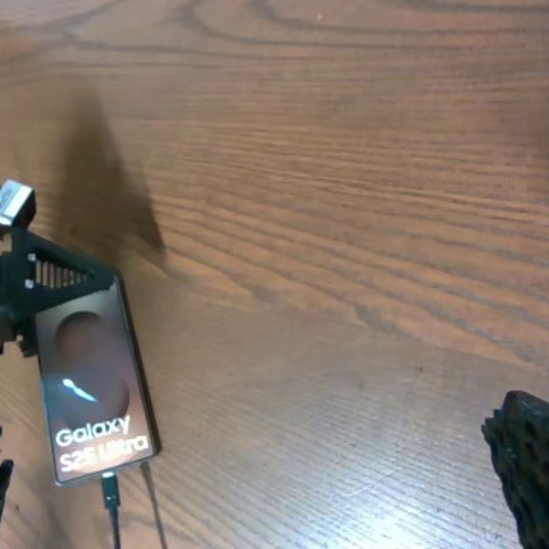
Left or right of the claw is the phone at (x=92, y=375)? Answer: left
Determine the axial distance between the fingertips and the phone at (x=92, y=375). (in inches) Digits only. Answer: 10.0
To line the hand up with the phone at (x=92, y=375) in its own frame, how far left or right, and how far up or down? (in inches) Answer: 4.4 to the left and 6.7 down
